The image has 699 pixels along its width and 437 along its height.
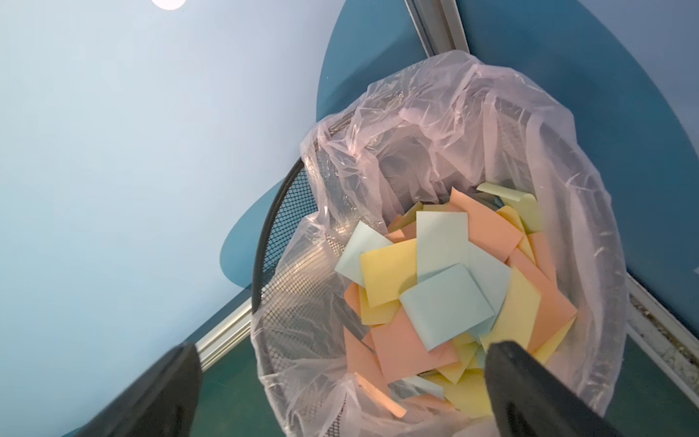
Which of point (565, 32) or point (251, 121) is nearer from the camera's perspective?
point (565, 32)

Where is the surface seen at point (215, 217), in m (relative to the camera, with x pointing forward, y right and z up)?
(0.404, -0.169, 0.003)

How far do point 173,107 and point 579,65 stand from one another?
1.097 ft

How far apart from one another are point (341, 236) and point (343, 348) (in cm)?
9.3

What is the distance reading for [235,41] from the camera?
10.89 inches

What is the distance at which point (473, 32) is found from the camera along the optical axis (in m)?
0.32

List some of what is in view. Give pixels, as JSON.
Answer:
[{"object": "mesh bin", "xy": [271, 229]}]

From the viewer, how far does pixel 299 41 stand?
302 mm

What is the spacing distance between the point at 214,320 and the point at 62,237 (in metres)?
0.27

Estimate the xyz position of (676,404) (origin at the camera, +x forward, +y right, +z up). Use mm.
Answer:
(330, 297, -156)

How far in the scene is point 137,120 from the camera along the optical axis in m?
0.28

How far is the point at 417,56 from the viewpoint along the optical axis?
0.37 metres

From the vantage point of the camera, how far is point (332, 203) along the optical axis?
298 mm

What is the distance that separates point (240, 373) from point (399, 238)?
0.40 m

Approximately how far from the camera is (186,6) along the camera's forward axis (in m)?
0.24

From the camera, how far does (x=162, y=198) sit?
0.35 metres

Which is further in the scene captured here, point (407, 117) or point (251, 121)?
point (251, 121)

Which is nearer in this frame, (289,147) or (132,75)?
(132,75)
